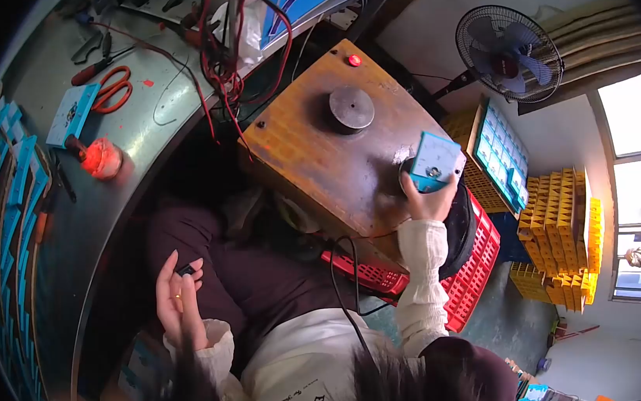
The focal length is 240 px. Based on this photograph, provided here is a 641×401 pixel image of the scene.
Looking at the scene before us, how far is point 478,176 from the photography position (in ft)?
3.58

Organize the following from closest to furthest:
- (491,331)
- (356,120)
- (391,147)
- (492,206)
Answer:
1. (356,120)
2. (391,147)
3. (492,206)
4. (491,331)

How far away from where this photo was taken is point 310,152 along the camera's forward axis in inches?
16.93

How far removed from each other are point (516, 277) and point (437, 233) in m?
1.75

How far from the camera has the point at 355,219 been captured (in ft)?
1.44

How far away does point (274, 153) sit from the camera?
1.338ft

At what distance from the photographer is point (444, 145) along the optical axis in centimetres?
40.9

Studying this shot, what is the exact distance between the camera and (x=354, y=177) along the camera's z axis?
45.1 centimetres

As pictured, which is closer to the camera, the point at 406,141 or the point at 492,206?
the point at 406,141

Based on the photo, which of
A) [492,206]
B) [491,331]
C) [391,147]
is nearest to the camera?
[391,147]

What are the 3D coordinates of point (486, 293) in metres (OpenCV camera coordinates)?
(1.221, 0.674, 1.359)

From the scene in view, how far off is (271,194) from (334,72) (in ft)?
1.54

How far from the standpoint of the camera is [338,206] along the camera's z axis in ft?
1.42

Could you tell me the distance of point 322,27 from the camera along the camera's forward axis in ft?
2.80

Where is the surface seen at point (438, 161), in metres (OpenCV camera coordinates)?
(0.228, -0.078, 0.420)

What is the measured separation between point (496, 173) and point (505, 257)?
0.93m

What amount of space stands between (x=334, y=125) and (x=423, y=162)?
0.602ft

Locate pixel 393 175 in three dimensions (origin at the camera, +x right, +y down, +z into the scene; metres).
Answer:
(0.151, -0.052, 0.483)

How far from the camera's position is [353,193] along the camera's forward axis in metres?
0.44

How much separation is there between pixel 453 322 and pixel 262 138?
71.5 centimetres

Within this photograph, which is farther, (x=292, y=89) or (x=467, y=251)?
(x=467, y=251)

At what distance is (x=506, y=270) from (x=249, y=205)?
1.91m
